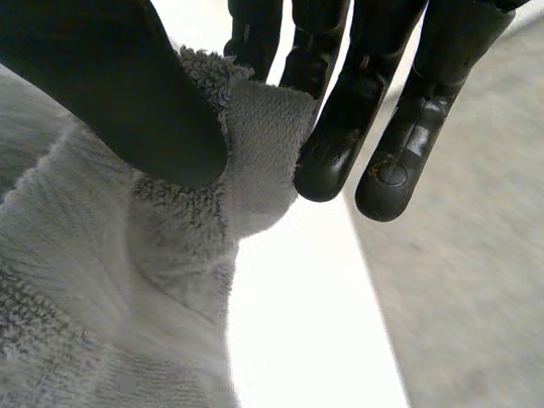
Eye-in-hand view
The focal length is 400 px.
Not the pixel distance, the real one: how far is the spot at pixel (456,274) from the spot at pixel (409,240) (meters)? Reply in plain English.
A straight line from the spot at pixel (456,274) to the spot at pixel (409,240) would be 0.104 meters long.
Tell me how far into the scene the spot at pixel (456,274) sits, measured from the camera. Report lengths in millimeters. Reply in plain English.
The spot at pixel (456,274) has a depth from the camera of 681 millimeters.
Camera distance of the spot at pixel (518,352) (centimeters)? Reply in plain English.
The spot at pixel (518,352) has a depth from the camera of 58.8 centimeters.
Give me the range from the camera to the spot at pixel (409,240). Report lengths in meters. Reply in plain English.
The distance from the camera to the spot at pixel (409,240) is 0.751 meters.
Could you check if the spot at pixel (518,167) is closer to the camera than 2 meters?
yep
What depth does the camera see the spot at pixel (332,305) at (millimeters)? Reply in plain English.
The depth of the spot at pixel (332,305) is 529 millimeters.
